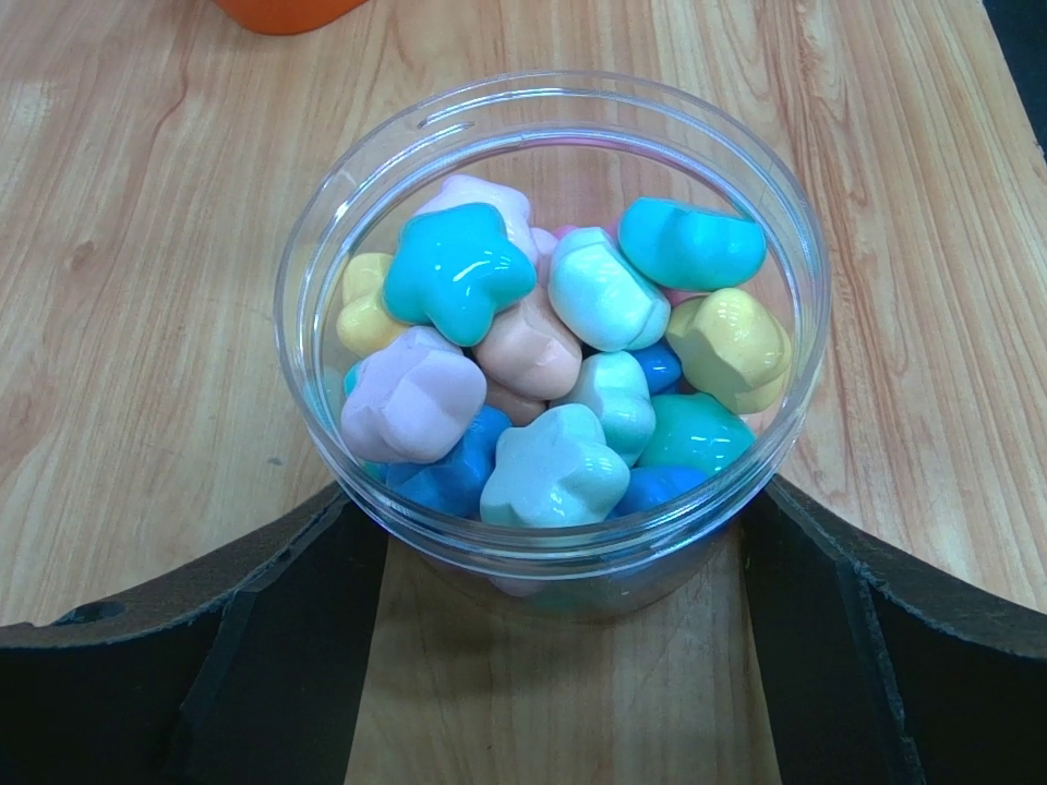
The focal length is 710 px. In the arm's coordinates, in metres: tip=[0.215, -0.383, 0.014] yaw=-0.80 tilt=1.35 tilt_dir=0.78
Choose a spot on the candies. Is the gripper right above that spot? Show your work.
Candies: at (553, 351)
Where the gripper would land: (568, 489)
Gap right in the image ≈ 0.001 m
Gap up in the image ≈ 0.009 m
Image right, in the arm's axes = (cos(yaw), sin(yaw)) = (cos(-0.80), sin(-0.80)) = (0.697, -0.717)
Image up, in the arm's axes = (-sin(yaw), cos(yaw)) = (0.717, 0.697)
Move = gap right × image right + gap up × image up = 0.001 × (0.697, -0.717) + 0.009 × (0.717, 0.697) = (0.007, 0.006) m
New position = tip + move = (0.215, -0.383) + (0.007, 0.006) = (0.222, -0.377) m
Distance to move = √(0.007² + 0.006²) = 0.009 m
Lined up (within 0.02 m)? 0.009 < 0.02, so yes
